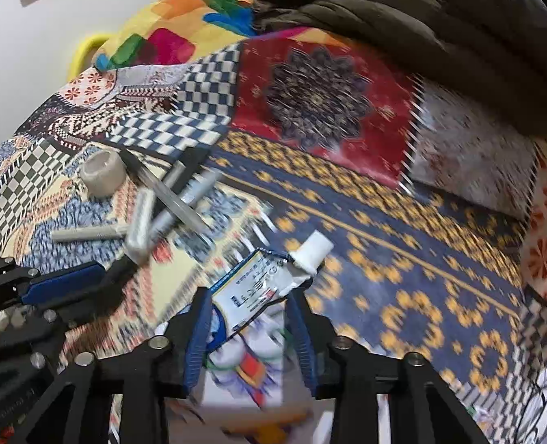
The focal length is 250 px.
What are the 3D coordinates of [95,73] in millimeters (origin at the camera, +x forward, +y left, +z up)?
(428, 433, 389)

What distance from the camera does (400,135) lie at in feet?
0.69

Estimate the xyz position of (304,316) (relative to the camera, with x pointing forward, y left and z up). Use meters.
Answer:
(0.095, -0.013, -0.038)

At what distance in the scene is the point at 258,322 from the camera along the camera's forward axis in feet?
0.40

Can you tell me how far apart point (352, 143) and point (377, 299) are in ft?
0.55

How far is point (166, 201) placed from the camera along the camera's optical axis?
156 mm

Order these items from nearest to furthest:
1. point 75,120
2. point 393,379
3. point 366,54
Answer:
point 393,379 → point 366,54 → point 75,120

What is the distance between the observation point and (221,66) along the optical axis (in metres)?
0.27

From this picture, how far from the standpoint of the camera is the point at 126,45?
39.0cm

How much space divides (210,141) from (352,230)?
0.13 m

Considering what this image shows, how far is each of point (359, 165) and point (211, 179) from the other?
146 millimetres

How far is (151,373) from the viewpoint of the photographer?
5.7 centimetres

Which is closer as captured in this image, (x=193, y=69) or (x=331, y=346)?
(x=331, y=346)

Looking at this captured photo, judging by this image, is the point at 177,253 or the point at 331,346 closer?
the point at 331,346

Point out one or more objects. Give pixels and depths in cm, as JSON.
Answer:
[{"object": "toothpaste tube", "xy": [267, 286], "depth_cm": 12.2}]

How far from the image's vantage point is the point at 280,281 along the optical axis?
123 mm

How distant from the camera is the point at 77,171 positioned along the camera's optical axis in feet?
0.66

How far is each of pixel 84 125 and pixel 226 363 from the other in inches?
13.76
